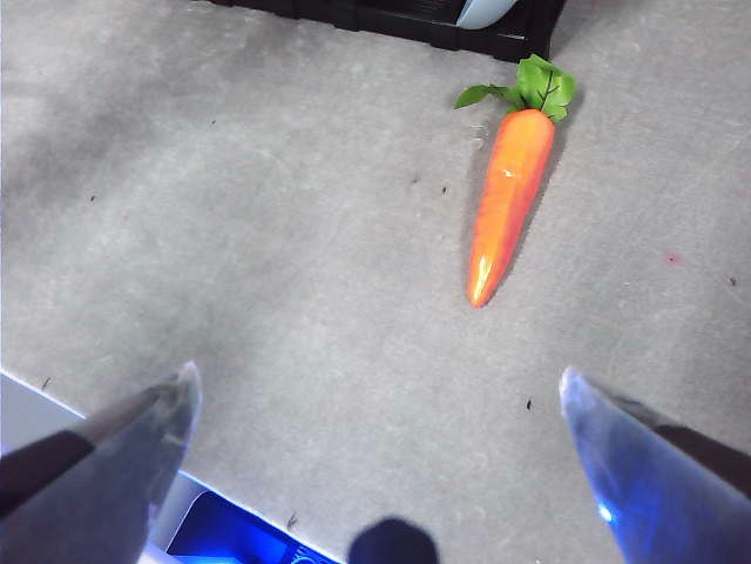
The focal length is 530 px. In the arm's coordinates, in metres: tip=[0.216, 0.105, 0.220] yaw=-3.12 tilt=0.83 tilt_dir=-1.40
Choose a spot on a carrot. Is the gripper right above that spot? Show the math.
Carrot: at (541, 94)
Where the gripper would land: (434, 472)
Offset right in the image ~ 0.085 m
Offset up in the image ~ 0.250 m
Image right, in the arm's axes = (cos(yaw), sin(yaw)) = (cos(-3.12), sin(-3.12)) = (-1.000, -0.022)
Image up, in the arm's axes = (-sin(yaw), cos(yaw)) = (0.022, -1.000)
Move = offset right * image right + offset up * image up = 0.085 * (-1.000, -0.022) + 0.250 * (0.022, -1.000) = (-0.080, -0.252) m
Target = tip + move = (0.216, 0.105) + (-0.080, -0.252) = (0.136, -0.147) m
Length of the move = sqrt((-0.080)**2 + (-0.252)**2) = 0.264 m
Lined up (within 0.02 m)? 0.264 >= 0.02, so no
